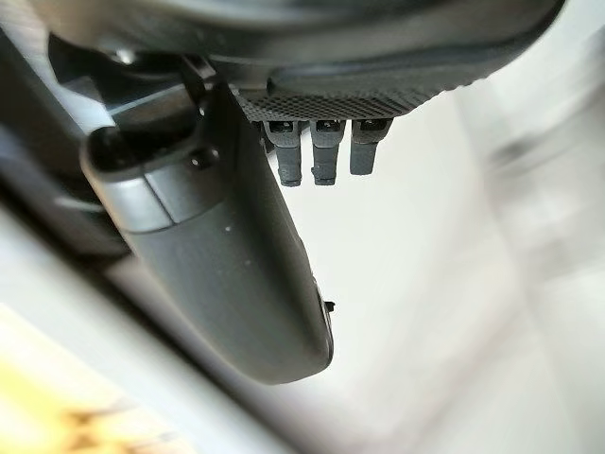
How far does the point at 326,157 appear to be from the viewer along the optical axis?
16.1 cm

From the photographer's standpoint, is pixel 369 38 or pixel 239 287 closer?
pixel 369 38

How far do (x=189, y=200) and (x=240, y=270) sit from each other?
19 millimetres

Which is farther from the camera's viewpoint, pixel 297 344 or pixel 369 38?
pixel 297 344

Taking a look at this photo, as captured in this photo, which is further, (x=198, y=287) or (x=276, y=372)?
(x=276, y=372)

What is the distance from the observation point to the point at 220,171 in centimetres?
5.3

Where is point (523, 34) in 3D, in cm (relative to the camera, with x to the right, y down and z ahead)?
(3.5, -3.2, 4.5)

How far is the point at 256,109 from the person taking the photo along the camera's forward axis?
74mm

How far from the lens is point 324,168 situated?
0.565 ft

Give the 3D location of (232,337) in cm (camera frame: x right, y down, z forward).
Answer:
(-1.8, 2.6, 7.5)

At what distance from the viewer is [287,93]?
6.3 cm

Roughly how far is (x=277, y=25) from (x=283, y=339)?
0.07 metres

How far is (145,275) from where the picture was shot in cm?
26.4

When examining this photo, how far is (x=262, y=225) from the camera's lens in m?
0.06

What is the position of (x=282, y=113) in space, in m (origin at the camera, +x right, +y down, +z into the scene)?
(-0.005, -0.033, 0.077)

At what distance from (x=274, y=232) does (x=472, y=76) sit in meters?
0.05

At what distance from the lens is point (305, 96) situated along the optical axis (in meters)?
0.07

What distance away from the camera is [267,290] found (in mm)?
69

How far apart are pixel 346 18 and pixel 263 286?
5.4cm

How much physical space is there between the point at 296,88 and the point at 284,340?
2.52 inches
